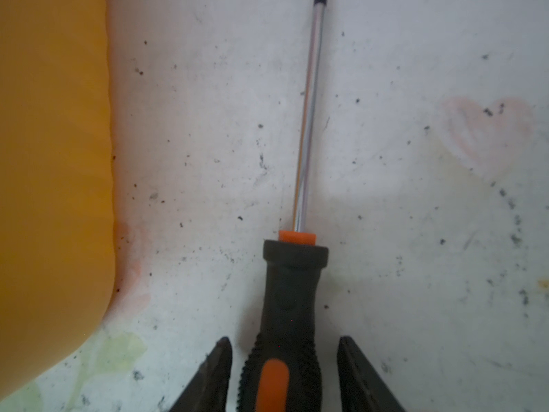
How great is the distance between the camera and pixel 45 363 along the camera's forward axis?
81 mm

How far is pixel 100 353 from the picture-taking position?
0.110m

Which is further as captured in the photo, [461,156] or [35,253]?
[461,156]

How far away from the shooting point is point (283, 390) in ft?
0.236

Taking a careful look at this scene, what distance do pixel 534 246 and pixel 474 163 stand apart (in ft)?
0.128

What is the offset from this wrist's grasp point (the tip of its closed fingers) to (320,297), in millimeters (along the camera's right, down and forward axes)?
(17, -17, 6)

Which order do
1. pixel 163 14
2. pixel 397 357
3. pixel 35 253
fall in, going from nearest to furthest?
pixel 35 253, pixel 397 357, pixel 163 14

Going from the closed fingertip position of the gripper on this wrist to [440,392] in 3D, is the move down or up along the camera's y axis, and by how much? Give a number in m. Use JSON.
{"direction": "down", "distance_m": 0.018}

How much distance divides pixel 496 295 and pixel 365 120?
87 millimetres

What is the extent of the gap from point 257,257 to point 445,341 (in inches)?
3.37

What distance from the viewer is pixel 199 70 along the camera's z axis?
112 millimetres

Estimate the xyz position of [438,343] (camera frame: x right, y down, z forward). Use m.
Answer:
(0.069, 0.054, 0.091)

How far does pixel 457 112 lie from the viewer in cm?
9.5

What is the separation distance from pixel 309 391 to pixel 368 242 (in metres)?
0.057

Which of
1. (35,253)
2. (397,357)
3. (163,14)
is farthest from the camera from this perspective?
(163,14)

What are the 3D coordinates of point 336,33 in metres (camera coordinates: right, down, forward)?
(0.028, -0.072, 0.105)

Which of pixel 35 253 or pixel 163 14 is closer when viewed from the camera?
pixel 35 253

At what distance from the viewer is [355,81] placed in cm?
10.2

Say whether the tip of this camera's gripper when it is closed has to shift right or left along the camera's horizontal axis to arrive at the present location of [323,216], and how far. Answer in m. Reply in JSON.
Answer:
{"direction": "right", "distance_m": 0.018}

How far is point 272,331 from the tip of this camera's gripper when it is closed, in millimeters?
20

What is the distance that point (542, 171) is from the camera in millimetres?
89

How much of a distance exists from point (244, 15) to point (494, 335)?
6.66 inches

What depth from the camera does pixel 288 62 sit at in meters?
0.107

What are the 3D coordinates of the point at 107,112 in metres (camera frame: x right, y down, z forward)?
(-0.074, -0.038, 0.108)

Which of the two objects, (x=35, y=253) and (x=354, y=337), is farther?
(x=354, y=337)

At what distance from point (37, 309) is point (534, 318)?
177mm

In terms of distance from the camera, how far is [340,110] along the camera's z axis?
0.102 meters
